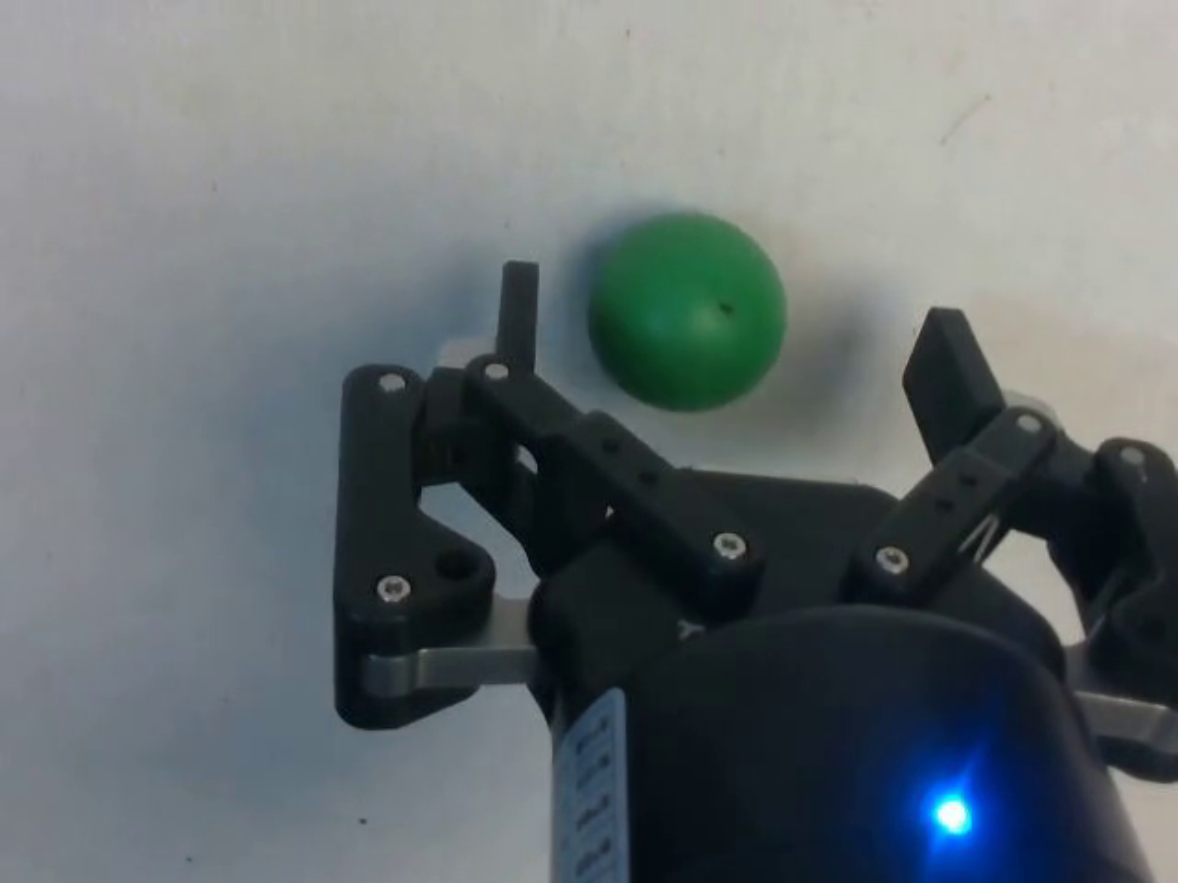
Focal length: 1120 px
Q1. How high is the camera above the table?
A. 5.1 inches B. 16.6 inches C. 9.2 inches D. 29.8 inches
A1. C. 9.2 inches

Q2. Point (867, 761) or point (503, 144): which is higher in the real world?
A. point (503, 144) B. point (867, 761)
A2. B. point (867, 761)

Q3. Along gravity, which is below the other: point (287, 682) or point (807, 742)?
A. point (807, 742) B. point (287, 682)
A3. B. point (287, 682)

